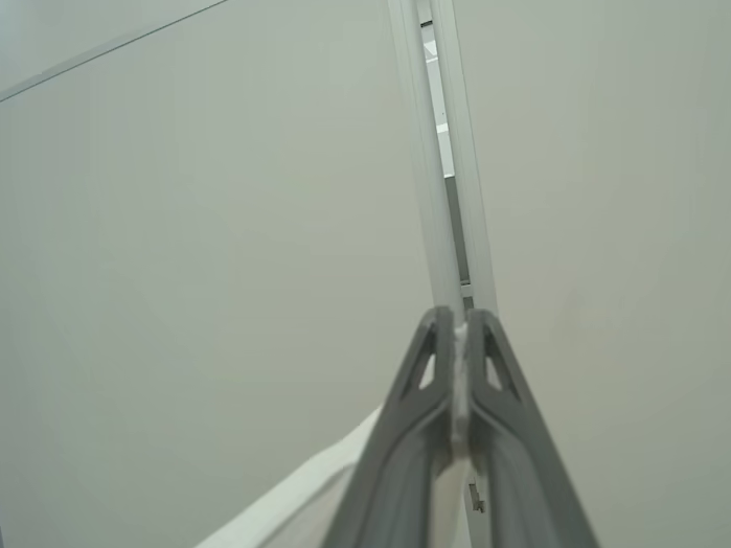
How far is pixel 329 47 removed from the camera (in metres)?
0.608

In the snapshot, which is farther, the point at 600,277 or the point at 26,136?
the point at 26,136

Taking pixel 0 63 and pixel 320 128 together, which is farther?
pixel 0 63

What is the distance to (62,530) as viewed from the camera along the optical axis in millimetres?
798

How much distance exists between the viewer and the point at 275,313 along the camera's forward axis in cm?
64.7

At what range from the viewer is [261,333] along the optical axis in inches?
25.78

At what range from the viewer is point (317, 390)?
0.633 m

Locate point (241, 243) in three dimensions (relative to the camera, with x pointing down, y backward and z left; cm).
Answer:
(-3.7, -65.8, 14.9)

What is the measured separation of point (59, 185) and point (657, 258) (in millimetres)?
759

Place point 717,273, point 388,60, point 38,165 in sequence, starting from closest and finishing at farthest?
point 717,273 < point 388,60 < point 38,165

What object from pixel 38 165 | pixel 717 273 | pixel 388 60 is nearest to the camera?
pixel 717 273

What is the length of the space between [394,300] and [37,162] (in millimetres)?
539

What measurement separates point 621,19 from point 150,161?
58.0cm

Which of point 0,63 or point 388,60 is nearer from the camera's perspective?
point 388,60

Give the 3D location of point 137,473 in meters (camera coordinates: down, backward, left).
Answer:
(0.269, -0.739, 0.304)

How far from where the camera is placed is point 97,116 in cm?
72.7

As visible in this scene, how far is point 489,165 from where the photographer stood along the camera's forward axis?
0.555 m

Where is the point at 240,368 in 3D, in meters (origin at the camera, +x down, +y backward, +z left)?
(0.117, -0.668, 0.153)

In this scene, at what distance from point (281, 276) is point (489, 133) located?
0.967 ft

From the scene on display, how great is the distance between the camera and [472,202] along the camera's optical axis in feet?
1.843

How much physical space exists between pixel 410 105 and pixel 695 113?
0.974 ft

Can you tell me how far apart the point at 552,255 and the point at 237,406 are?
16.73 inches

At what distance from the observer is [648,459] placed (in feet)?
1.675
